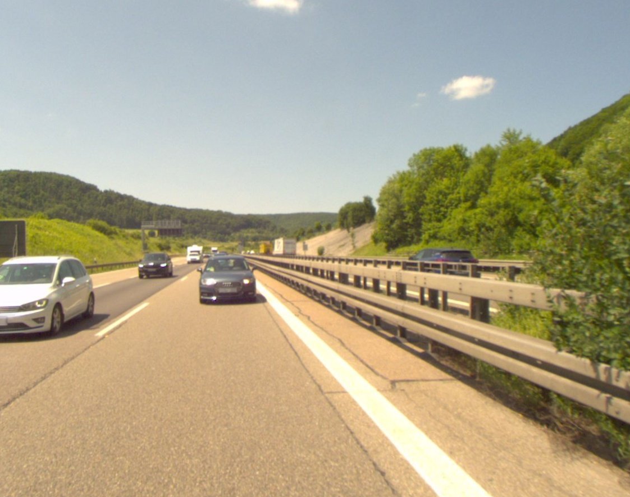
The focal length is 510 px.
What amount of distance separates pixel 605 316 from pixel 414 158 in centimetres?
6402

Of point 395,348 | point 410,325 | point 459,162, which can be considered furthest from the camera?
point 459,162

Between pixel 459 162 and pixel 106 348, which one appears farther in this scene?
pixel 459 162

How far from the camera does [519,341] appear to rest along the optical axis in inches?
250

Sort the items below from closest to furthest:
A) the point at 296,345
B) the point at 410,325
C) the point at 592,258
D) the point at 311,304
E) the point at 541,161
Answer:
the point at 592,258 → the point at 410,325 → the point at 296,345 → the point at 311,304 → the point at 541,161

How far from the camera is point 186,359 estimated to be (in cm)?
772

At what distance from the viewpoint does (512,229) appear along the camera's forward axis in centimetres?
4557

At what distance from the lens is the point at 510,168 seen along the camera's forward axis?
5106cm

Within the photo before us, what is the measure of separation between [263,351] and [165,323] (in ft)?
13.8

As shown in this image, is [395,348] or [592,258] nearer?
[592,258]

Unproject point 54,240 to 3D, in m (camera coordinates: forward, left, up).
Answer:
(49.09, 27.41, 0.79)

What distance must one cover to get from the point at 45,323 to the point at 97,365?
232 cm

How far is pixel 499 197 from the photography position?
45973 mm

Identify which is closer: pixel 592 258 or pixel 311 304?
pixel 592 258

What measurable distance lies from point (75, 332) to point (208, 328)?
9.46ft

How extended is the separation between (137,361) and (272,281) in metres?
17.6

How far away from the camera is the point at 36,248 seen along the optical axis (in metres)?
41.1

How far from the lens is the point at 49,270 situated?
10.00 m

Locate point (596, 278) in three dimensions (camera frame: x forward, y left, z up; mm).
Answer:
(4156, -1972, -222)

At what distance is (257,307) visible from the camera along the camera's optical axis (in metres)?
14.5

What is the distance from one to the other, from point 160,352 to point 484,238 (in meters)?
43.8

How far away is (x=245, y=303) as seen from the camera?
50.4 ft

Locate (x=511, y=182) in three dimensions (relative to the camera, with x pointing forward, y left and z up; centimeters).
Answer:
(4780, -1605, 561)
